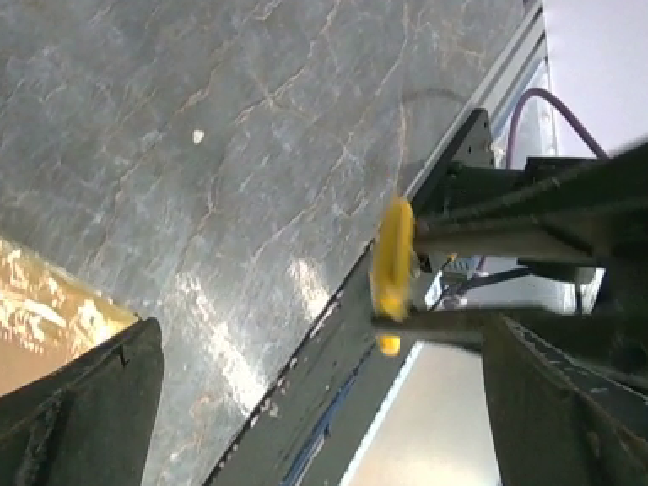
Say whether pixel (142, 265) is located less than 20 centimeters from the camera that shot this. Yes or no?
No.
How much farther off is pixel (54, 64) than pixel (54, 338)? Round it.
About 5 centimeters.
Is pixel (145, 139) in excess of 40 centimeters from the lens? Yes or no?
No.
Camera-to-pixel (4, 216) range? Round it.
About 23 centimeters.
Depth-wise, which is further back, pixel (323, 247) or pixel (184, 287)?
Pixel (323, 247).
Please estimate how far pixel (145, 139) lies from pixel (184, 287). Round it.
About 7 centimeters.
